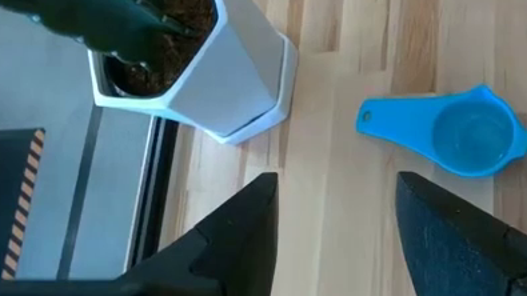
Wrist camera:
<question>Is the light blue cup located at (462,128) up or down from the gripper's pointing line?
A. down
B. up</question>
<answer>A</answer>
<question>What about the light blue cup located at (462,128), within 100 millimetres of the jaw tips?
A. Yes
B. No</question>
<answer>B</answer>
